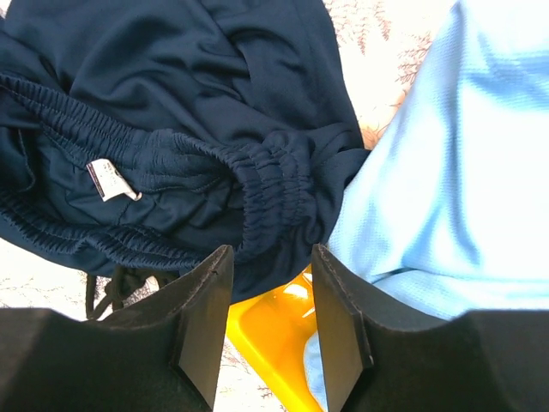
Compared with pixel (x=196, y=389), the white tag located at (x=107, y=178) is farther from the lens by 16.7 cm.
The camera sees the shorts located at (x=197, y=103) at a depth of 25.0 cm.
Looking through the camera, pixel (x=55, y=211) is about 27.5 cm away.
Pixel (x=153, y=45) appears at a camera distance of 24.7 cm.
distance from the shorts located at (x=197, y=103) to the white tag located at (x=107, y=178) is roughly 8.8 cm
